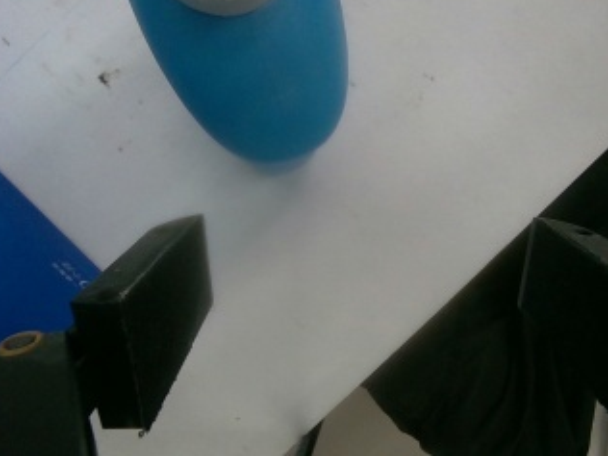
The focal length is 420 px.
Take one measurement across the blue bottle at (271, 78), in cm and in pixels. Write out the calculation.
Physical size ≈ 4.8 cm
Edges: (170, 78), (345, 78)
Apparent size = 345 - 170 = 175 px
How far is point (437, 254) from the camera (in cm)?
28.6
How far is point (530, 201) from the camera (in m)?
0.288
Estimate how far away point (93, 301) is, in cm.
6.8
